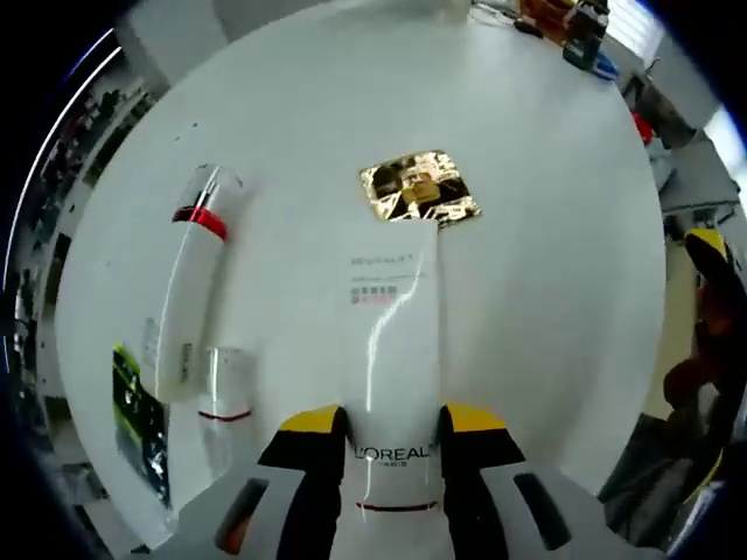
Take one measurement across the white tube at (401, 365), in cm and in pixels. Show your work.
Actual span ≈ 4.2 cm
Edges: (348, 366), (438, 365)
Span in pixels = √((438 − 348)² + (366 − 365)²) = 90 px
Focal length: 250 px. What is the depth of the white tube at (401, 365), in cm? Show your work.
Distance = focal length × actual span ÷ span in pixels = 250 × 4.2 ÷ 90 = 11.7 cm
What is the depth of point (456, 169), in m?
0.155
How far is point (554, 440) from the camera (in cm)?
11.2
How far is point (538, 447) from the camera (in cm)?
11.2
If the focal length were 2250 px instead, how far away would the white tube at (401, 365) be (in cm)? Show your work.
Distance = focal length × actual span ÷ span in pixels = 2250 × 4.2 ÷ 90 = 105.0 cm
